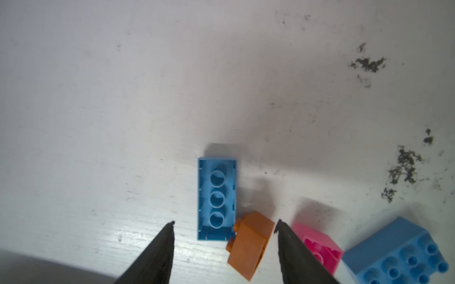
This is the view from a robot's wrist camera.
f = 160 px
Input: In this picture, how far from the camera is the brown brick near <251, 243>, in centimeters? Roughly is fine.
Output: I'd estimate 11 cm.
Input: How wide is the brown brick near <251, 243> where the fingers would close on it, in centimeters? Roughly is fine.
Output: Looks like 2 cm.
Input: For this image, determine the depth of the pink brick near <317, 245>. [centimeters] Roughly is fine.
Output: I'd estimate 12 cm.
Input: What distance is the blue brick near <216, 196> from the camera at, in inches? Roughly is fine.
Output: Roughly 5 in from the viewpoint.
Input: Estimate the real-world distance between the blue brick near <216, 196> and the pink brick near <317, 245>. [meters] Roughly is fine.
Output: About 0.09 m.
